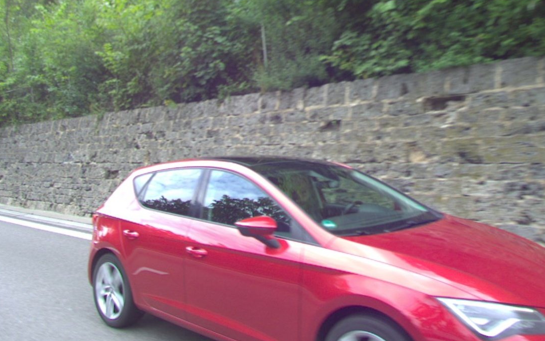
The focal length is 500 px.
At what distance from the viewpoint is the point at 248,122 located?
27.8 feet

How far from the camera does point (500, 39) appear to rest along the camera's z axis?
580 centimetres

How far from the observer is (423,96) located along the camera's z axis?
6.36 meters

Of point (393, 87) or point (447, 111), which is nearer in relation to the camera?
point (447, 111)

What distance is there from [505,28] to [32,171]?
42.3ft

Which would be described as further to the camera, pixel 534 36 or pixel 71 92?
pixel 71 92

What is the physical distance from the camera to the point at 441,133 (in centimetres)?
605

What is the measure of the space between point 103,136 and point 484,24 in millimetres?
8940

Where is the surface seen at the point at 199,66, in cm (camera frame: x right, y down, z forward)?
(-137, -190, 940)

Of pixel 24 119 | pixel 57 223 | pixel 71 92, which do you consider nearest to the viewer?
pixel 57 223

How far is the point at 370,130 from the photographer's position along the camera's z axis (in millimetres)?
6751

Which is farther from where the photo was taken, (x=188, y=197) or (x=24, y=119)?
(x=24, y=119)

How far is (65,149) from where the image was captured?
13.3 meters

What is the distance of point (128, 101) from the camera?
40.1 ft

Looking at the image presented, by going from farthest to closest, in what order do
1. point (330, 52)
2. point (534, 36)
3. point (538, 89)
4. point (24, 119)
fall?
point (24, 119) → point (330, 52) → point (534, 36) → point (538, 89)

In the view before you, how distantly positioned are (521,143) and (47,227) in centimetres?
969

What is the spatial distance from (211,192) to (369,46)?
311 cm

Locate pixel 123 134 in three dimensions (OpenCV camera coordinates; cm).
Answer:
(-332, -80, 1132)

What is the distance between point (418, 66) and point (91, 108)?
9422 millimetres

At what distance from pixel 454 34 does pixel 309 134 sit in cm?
244

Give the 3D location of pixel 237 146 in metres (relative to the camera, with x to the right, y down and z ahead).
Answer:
(-0.59, -0.40, 8.53)

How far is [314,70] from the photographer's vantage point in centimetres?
774

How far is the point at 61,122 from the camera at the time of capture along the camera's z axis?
13833 millimetres
